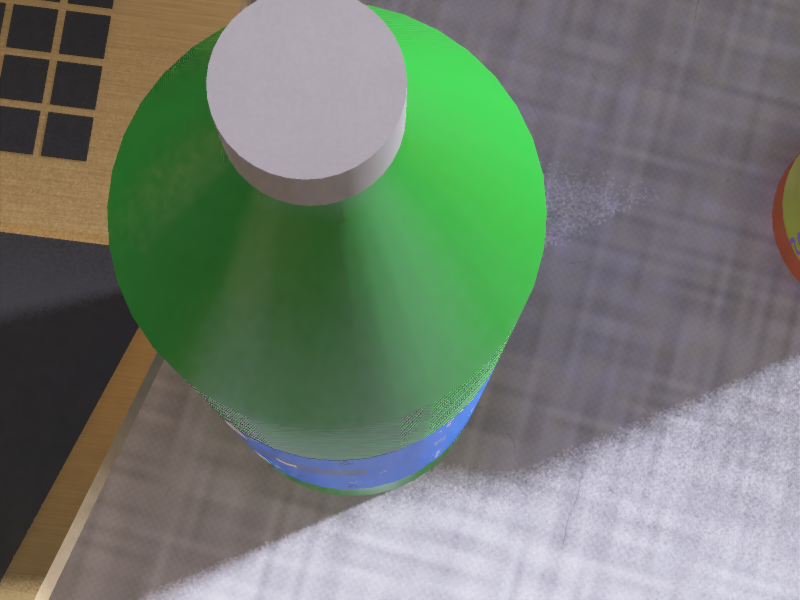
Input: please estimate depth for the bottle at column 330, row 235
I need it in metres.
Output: ~0.251 m
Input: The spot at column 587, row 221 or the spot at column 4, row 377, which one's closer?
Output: The spot at column 4, row 377
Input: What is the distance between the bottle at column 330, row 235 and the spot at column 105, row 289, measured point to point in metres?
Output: ~0.248 m
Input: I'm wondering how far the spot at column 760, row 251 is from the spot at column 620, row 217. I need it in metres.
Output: ~0.051 m
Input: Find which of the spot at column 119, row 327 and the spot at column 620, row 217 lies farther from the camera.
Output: The spot at column 620, row 217
